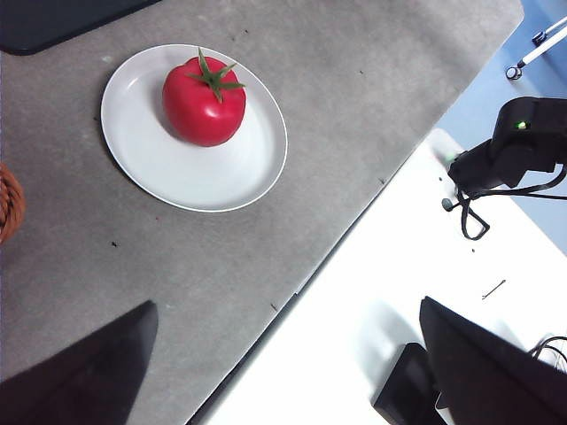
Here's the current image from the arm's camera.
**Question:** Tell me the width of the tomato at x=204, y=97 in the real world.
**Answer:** Approx. 7.5 centimeters

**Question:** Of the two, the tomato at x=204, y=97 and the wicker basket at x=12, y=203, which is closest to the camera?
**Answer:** The wicker basket

